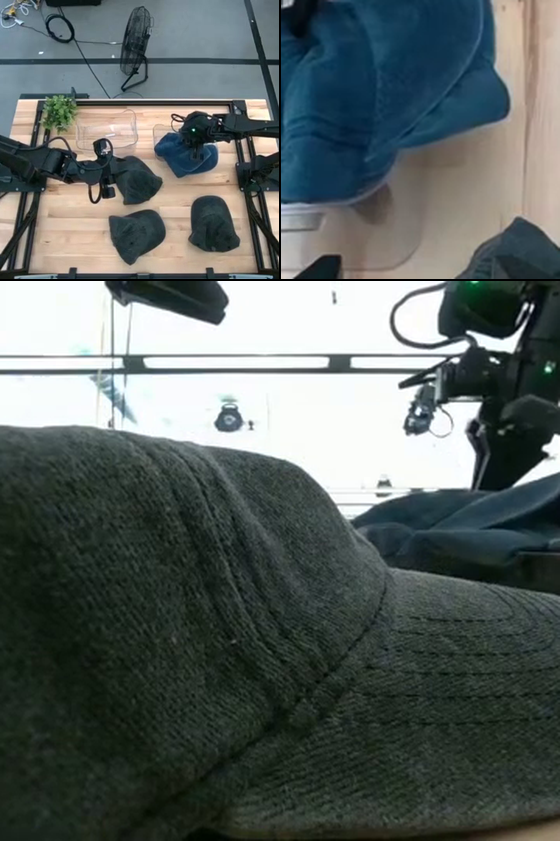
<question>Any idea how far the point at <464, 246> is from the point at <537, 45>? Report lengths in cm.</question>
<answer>20.9</answer>
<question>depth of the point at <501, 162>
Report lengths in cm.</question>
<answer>42.7</answer>
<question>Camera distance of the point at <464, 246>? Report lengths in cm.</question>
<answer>38.6</answer>
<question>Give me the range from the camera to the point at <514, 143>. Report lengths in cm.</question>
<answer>43.6</answer>
